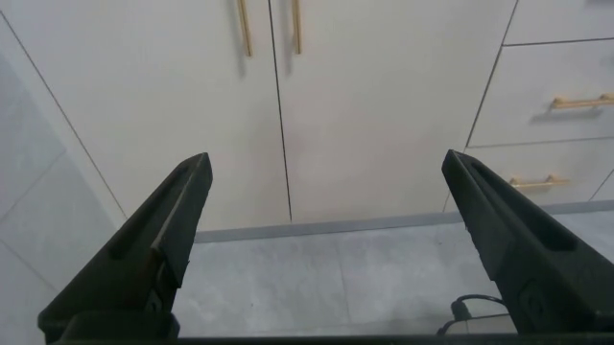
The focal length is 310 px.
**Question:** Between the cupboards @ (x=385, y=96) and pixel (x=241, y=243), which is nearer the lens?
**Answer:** The nearer one is the cupboards @ (x=385, y=96).

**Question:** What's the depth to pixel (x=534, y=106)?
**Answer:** Looks like 659 millimetres.

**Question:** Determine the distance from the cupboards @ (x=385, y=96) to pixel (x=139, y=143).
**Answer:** It comes to 494 millimetres.

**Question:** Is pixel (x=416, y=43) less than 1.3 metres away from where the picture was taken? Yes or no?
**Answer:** yes

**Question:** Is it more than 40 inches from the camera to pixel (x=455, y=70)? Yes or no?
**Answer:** no

